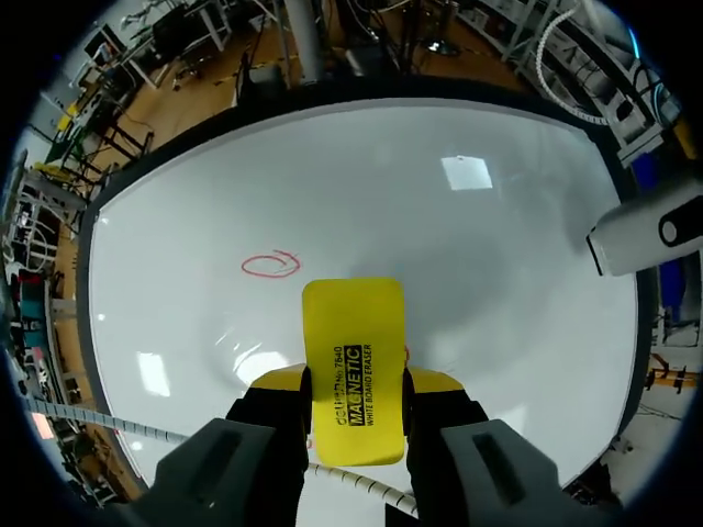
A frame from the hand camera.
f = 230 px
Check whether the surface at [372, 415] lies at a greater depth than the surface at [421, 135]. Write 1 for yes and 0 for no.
0
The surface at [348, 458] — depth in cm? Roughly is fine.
~9 cm
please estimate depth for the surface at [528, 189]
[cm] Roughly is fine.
~18 cm
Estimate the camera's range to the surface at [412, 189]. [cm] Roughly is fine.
~18 cm
